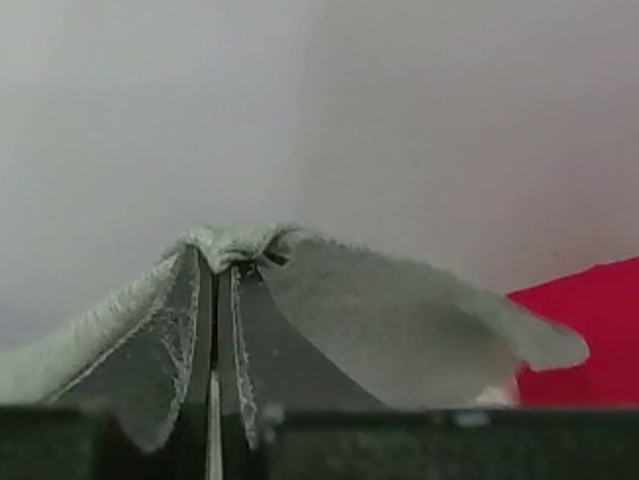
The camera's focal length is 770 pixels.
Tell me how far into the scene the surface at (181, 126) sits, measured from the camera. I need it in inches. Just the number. 27.1
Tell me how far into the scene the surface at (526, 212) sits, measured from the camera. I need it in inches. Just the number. 30.9
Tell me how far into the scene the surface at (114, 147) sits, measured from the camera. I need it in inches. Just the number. 27.3
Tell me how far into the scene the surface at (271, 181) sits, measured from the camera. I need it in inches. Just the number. 28.9
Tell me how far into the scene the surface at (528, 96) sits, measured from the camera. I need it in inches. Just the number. 27.8
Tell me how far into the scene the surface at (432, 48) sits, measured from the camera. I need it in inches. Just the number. 26.3
